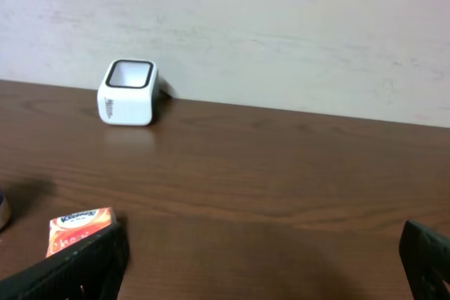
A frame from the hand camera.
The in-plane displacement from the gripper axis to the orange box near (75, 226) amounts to 17.3 centimetres to the left and 9.7 centimetres down.
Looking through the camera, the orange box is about 24.8 centimetres away.
